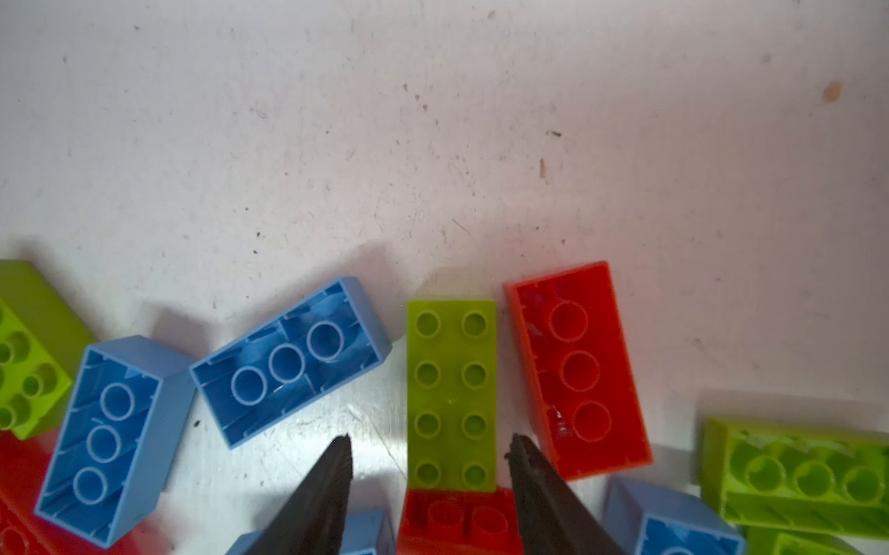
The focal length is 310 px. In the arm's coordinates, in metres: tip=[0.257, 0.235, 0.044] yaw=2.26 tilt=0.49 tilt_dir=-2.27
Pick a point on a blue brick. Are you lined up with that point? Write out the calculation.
Blue brick: at (322, 343)
Going straight down, the gripper lands at: (427, 428)
Error right in the picture: about -0.038 m
Error up in the picture: about 0.028 m
Picture right, in the arm's axes = (cos(yaw), sin(yaw)) = (cos(2.26), sin(2.26)) = (-0.636, 0.772)
Picture up, in the arm's axes = (-sin(yaw), cos(yaw)) = (-0.772, -0.636)
Move = error right * picture right + error up * picture up = -0.038 * (-0.636, 0.772) + 0.028 * (-0.772, -0.636) = (0.003, -0.047) m
New position = tip + move = (0.257, 0.235) + (0.003, -0.047) = (0.260, 0.188) m
Distance to move = sqrt(0.003^2 + (-0.047)^2) = 0.047 m
Lined up (within 0.02 m)? 0.047 >= 0.02, so no
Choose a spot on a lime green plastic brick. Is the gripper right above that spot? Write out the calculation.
Lime green plastic brick: at (452, 326)
Going straight down, the gripper lands at: (427, 428)
Error right in the picture: about 0.008 m
Error up in the picture: about 0.033 m
Picture right, in the arm's axes = (cos(yaw), sin(yaw)) = (cos(2.26), sin(2.26)) = (-0.636, 0.772)
Picture up, in the arm's axes = (-sin(yaw), cos(yaw)) = (-0.772, -0.636)
Move = error right * picture right + error up * picture up = 0.008 * (-0.636, 0.772) + 0.033 * (-0.772, -0.636) = (-0.031, -0.015) m
New position = tip + move = (0.257, 0.235) + (-0.031, -0.015) = (0.226, 0.220) m
Distance to move = sqrt((-0.031)^2 + (-0.015)^2) = 0.034 m
Lined up (within 0.02 m)? 0.034 >= 0.02, so no
